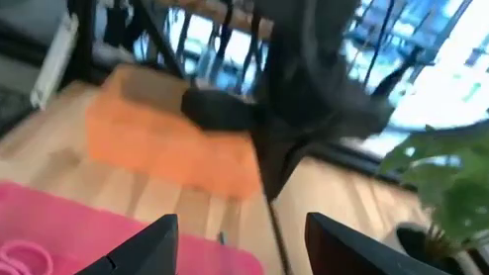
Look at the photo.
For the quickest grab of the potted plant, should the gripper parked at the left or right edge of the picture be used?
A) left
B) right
B) right
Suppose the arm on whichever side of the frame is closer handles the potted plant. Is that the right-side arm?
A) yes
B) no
A) yes
